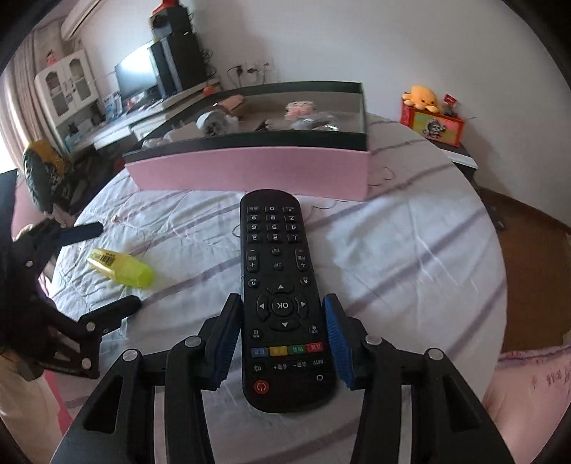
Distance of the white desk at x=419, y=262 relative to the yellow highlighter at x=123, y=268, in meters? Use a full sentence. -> The actual distance between the yellow highlighter at x=123, y=268 and the white desk at x=419, y=262 is close to 0.217 meters.
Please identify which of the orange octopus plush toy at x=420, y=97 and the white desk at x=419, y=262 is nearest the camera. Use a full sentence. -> Of the orange octopus plush toy at x=420, y=97 and the white desk at x=419, y=262, the one in front from the camera's view is the white desk.
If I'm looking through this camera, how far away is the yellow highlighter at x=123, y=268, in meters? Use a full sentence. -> The camera depth at the yellow highlighter at x=123, y=268 is 0.144 meters.
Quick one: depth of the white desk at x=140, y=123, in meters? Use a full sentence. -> The distance from the camera to the white desk at x=140, y=123 is 0.840 meters.
